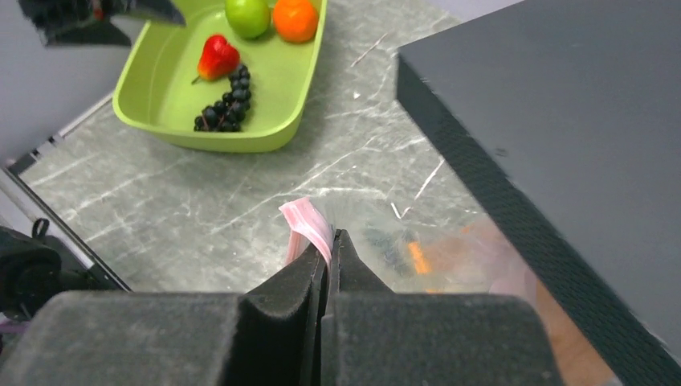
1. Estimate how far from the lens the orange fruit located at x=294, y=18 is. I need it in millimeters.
594
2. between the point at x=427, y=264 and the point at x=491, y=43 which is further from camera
point at x=427, y=264
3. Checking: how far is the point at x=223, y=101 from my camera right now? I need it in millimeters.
545
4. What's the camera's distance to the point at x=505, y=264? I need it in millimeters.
443
